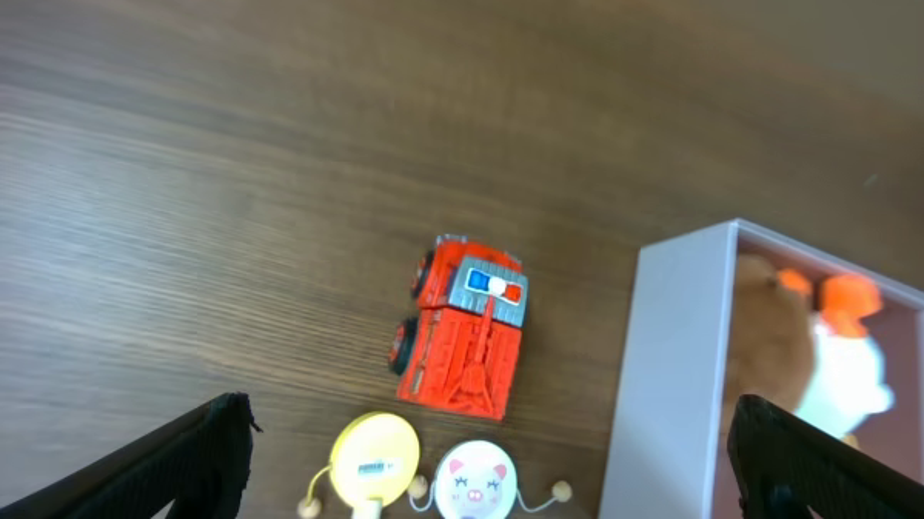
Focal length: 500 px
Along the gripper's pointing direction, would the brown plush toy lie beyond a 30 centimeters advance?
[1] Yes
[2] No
2
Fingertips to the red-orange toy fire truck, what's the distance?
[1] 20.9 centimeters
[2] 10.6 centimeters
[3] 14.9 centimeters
3
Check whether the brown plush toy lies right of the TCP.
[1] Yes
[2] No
1
